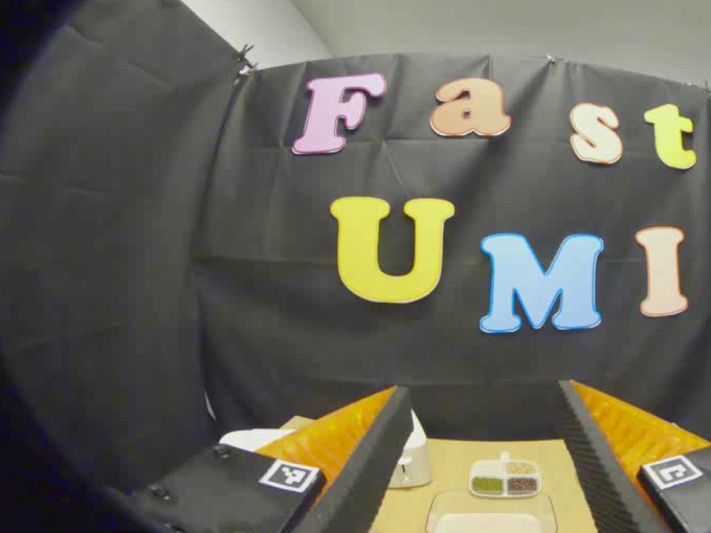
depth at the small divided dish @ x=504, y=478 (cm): 59.6
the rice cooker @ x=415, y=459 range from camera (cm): 61.2
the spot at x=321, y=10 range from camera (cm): 209.3
